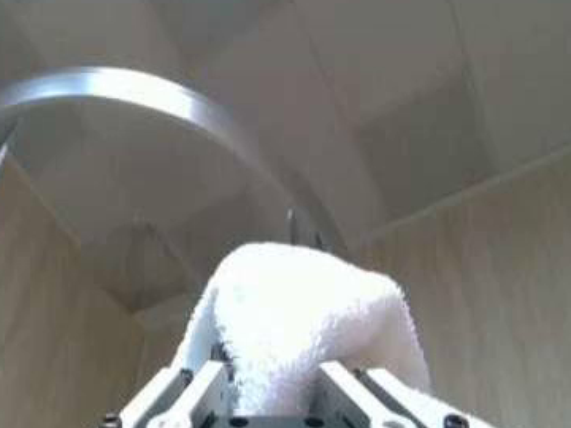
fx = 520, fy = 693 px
Roughly how far is the surface at x=143, y=194 from the surface at x=463, y=24 in the actual scene?
3 ft.
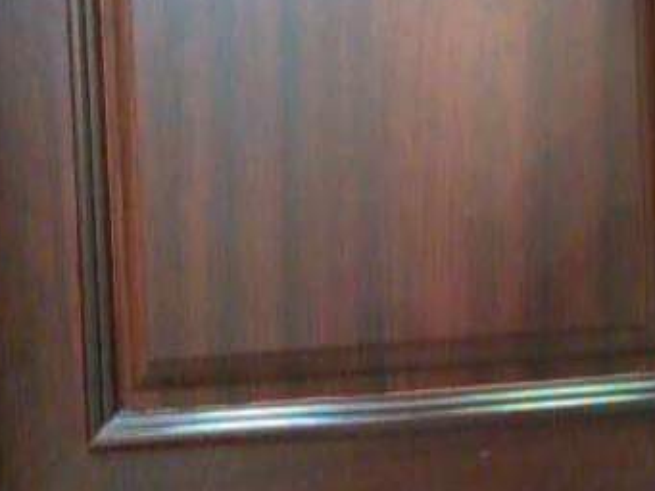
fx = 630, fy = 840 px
Roughly how far is the surface at x=219, y=131 from the surface at x=581, y=417 in the actual scene?
1 ft.
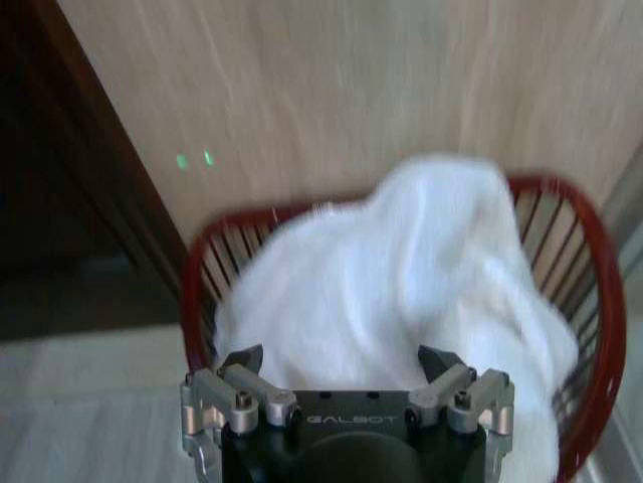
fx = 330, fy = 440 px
Roughly how far is the surface at x=359, y=126 from the surface at x=131, y=232 in the actual scene?
1 ft.
